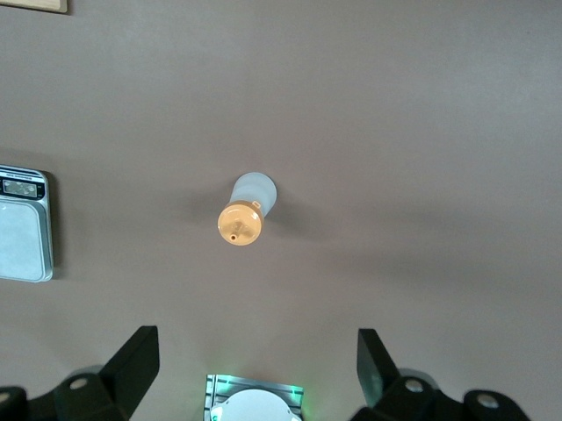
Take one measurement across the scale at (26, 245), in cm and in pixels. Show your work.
True size ≈ 19.7 cm
Opposite edges: (26, 168), (26, 281)
Size in pixels = 281 - 168 = 113 px
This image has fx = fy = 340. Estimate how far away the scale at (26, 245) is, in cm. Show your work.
Distance = focal length × true size / size in pixels = 340 × 19.7 / 113 = 59.3 cm
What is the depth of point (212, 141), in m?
0.54
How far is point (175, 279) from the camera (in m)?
0.61
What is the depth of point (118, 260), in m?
0.61
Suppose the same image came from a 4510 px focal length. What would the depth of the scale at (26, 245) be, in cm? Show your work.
Distance = focal length × true size / size in pixels = 4510 × 19.7 / 113 = 786.3 cm
